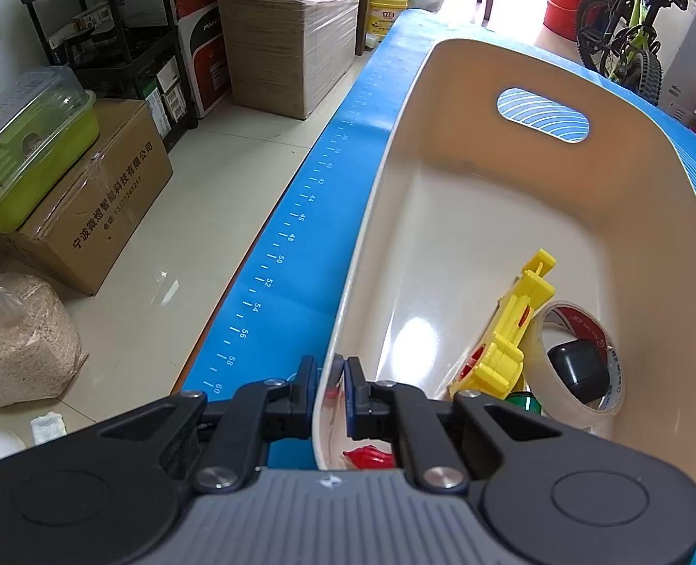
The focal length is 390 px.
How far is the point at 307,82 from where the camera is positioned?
0.89 meters

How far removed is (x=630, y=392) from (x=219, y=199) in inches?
33.21

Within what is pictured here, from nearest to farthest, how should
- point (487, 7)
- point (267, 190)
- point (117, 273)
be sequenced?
point (117, 273), point (267, 190), point (487, 7)

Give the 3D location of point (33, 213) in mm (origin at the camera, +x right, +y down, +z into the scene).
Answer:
(-570, -122, 519)

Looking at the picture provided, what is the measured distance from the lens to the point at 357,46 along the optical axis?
1.11 m

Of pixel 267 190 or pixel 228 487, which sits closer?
pixel 228 487

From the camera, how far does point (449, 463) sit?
63mm

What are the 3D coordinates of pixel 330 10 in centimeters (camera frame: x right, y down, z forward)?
(-3.8, -68.5, 79.5)

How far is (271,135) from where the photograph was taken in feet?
3.11

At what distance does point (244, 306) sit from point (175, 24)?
0.83 meters

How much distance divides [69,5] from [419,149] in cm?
100.9

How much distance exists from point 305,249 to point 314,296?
0.119 feet

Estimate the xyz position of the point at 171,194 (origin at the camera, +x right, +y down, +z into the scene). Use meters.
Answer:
(-0.421, -0.208, 0.834)

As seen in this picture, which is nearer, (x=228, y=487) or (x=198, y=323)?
(x=228, y=487)

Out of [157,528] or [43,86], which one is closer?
[157,528]

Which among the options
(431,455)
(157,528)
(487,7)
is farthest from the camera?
(487,7)

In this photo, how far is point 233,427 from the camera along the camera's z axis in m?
0.07

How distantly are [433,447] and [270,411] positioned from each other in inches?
1.63

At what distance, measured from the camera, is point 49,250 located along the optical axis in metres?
0.54

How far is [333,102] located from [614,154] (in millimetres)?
927

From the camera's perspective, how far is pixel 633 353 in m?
0.20

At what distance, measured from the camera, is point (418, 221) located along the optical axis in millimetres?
279

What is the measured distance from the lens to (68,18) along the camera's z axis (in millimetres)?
602
